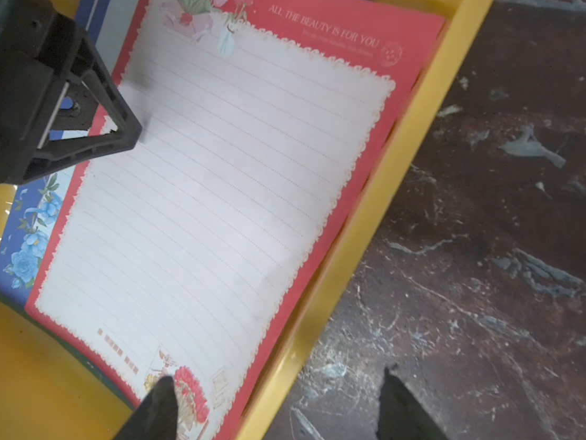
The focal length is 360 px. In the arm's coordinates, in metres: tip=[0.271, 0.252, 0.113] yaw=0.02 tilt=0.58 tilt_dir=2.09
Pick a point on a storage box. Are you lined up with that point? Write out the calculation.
Storage box: pixel (22, 412)
Spot straight below the gripper: (302, 353)
Error right in the image ≈ -0.170 m
Error up in the image ≈ -0.066 m
Image right, in the arm's axes = (cos(yaw), sin(yaw)) = (cos(0.02), sin(0.02)) = (1.000, 0.020)
Image up, in the arm's axes = (-sin(yaw), cos(yaw)) = (-0.020, 1.000)
Move = error right × image right + error up × image up = -0.170 × (1.000, 0.020) + (-0.066) × (-0.020, 1.000) = (-0.169, -0.069) m
Goal = tip + move = (0.271, 0.252) + (-0.169, -0.069) = (0.102, 0.183) m
Distance to move = √((-0.169)² + (-0.069)²) = 0.183 m
Lined up (within 0.02 m)? 0.183 ≥ 0.02, so no
